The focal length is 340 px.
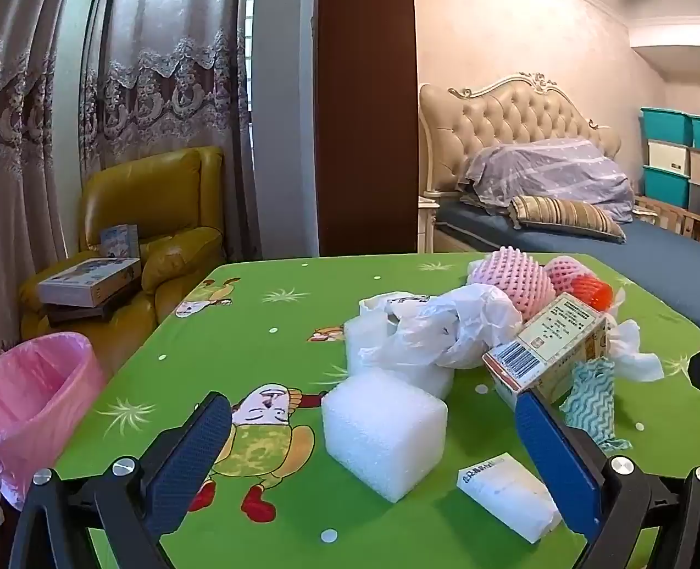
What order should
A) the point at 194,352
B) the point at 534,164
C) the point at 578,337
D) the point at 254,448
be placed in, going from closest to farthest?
the point at 578,337
the point at 254,448
the point at 194,352
the point at 534,164

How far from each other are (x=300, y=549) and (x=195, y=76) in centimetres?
205.8

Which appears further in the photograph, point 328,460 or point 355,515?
point 328,460

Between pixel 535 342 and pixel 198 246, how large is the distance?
116.4 cm

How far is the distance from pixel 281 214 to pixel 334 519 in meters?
1.637

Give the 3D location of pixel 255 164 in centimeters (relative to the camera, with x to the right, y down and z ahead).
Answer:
(-47.9, -60.2, 157.7)

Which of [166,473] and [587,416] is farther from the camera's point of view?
[587,416]

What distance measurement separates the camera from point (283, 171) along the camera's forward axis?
1.611 metres

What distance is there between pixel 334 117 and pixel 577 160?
5.512ft

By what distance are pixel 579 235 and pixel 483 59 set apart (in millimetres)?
1526

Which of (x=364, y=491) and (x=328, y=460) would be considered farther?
(x=328, y=460)

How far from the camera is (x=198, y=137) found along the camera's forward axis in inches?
64.16

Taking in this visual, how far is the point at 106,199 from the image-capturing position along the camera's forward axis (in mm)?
1352

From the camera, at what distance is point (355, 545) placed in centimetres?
15.9

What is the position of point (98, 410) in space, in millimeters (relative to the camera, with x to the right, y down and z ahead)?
(-269, 127, 266)

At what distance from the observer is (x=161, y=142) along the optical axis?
160.4 centimetres

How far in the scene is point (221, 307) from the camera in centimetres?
48.1

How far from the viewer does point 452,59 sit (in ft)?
6.112

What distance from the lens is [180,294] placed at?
1008 millimetres

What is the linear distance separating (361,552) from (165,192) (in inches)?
65.03

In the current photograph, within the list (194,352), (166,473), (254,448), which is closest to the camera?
(166,473)

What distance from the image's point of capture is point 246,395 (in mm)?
298

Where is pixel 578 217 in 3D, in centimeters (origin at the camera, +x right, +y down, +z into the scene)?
(100.9, -31.3, 123.7)
